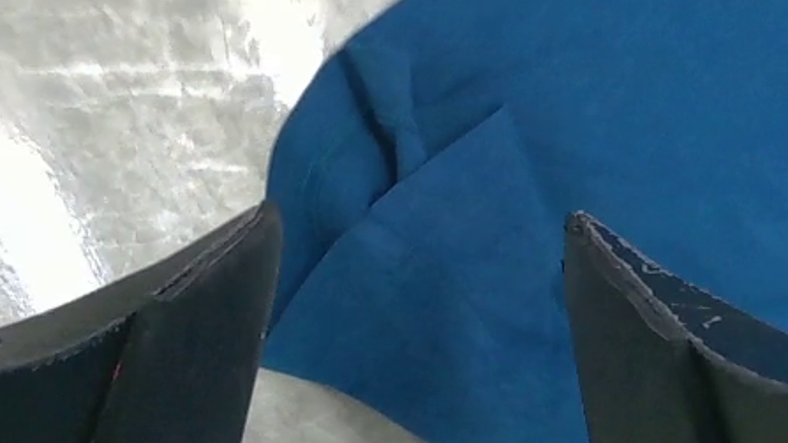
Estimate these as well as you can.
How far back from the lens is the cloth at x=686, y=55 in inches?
11.9 in
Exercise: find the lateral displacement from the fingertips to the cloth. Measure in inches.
Right 4.3 in
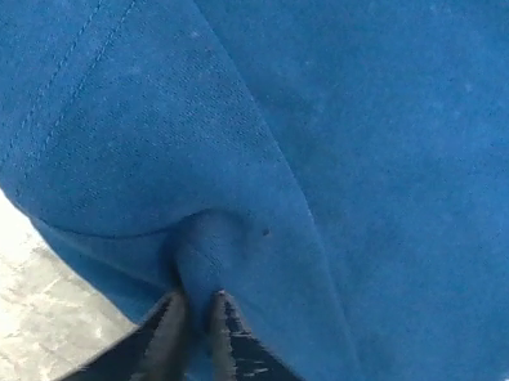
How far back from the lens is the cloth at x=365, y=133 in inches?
6.2 in
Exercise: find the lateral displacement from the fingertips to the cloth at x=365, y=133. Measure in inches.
Right 2.0 in
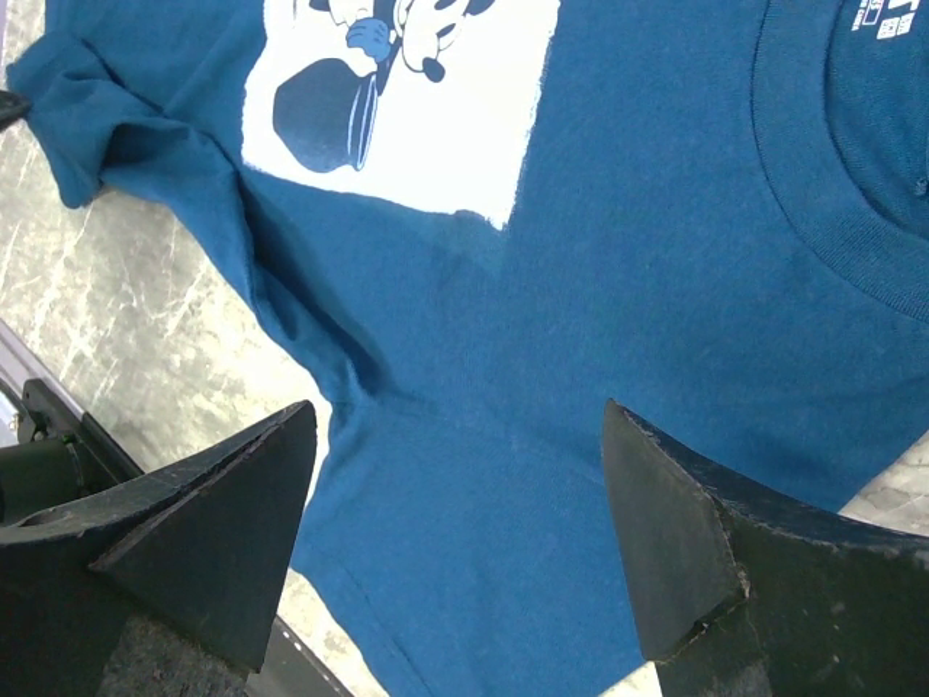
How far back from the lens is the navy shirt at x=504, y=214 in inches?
9.9 in
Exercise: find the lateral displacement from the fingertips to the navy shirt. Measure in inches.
Right 0.6 in
